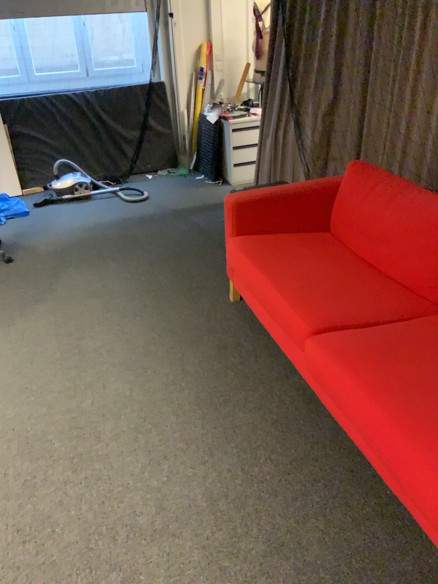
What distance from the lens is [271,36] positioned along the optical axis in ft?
11.5

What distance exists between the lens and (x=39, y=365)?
2.38m

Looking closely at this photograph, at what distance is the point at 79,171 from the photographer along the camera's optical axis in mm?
4910

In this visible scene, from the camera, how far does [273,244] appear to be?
246 cm

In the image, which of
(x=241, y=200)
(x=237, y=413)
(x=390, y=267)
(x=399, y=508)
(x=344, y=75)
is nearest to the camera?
(x=399, y=508)

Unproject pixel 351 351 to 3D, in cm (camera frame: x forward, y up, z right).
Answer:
(170, -23, 47)

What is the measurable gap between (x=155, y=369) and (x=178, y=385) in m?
0.17

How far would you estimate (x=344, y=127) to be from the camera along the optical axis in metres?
3.18

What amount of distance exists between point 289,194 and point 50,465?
171 cm

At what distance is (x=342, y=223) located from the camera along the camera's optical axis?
2.56 m

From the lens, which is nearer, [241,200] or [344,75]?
[241,200]

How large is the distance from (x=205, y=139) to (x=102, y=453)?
3790 millimetres

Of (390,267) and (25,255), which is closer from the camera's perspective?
(390,267)

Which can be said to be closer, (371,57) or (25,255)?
(371,57)

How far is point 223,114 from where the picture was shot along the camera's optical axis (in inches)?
185

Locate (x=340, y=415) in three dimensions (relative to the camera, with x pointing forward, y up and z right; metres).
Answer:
(1.58, -0.42, 0.39)

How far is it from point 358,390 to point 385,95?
76.8 inches

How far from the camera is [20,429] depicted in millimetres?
2004

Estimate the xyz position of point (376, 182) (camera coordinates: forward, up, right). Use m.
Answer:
(2.40, 0.51, 0.78)

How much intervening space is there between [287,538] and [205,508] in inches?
11.2

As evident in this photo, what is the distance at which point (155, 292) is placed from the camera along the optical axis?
117 inches

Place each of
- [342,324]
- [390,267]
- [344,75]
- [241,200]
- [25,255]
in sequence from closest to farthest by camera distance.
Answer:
[342,324] → [390,267] → [241,200] → [344,75] → [25,255]

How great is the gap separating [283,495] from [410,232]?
122 centimetres
